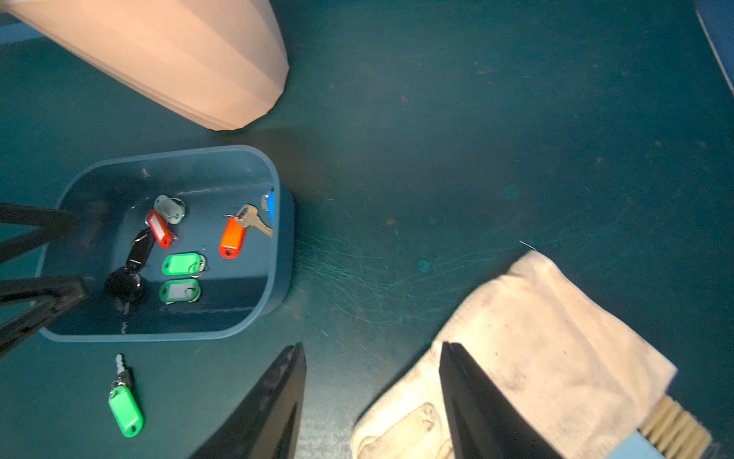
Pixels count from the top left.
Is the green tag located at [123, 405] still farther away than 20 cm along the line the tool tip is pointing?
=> No.
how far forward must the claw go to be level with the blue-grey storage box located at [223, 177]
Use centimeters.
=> 22.8 cm.
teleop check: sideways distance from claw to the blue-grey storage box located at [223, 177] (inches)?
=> Left by 6.8 in.
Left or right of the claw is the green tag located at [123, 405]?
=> Left.
